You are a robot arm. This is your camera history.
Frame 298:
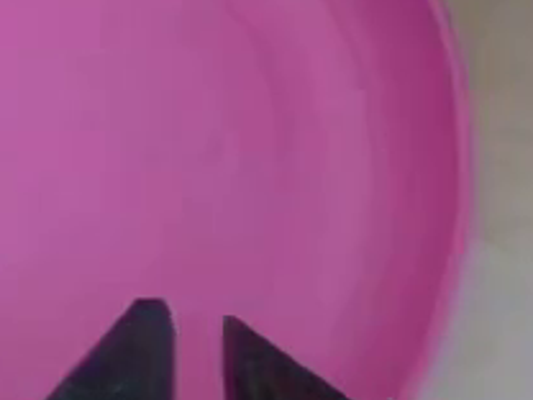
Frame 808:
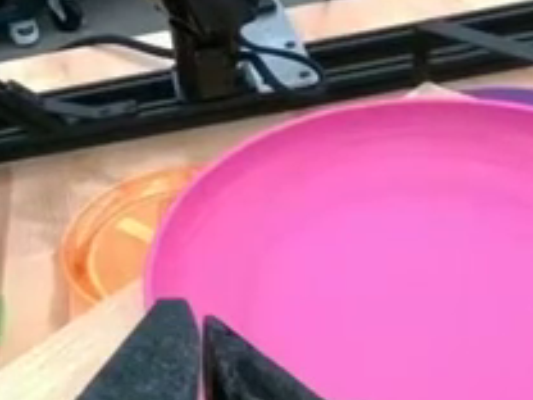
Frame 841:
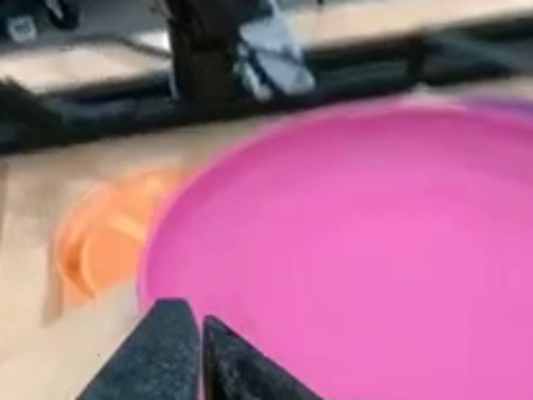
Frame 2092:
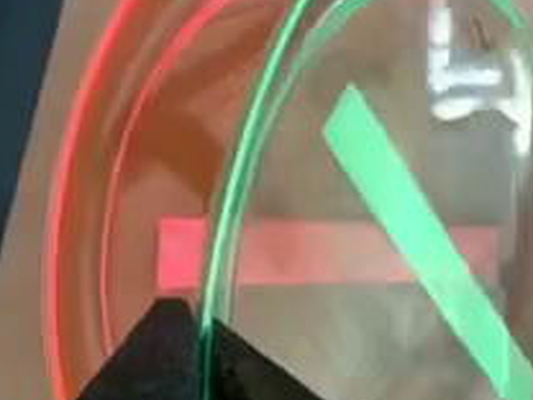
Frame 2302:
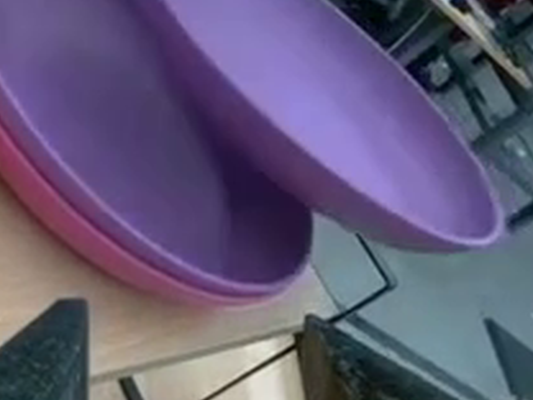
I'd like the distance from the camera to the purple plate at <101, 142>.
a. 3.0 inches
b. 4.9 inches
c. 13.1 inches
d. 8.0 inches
c
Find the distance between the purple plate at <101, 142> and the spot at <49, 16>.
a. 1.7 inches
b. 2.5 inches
b
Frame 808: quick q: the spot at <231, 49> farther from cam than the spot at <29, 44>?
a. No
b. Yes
a
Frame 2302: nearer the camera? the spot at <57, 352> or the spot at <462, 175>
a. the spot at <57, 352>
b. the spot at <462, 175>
a
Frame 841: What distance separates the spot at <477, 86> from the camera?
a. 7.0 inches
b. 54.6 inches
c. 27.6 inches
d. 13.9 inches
c
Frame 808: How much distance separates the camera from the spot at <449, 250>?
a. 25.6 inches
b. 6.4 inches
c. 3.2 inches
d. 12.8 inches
d
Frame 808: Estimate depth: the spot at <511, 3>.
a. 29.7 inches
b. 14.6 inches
a
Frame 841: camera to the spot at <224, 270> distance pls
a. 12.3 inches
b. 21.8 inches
a
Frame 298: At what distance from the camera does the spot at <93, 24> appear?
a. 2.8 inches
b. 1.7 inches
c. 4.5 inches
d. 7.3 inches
d
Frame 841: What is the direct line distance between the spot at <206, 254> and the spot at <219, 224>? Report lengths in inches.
0.7 inches.
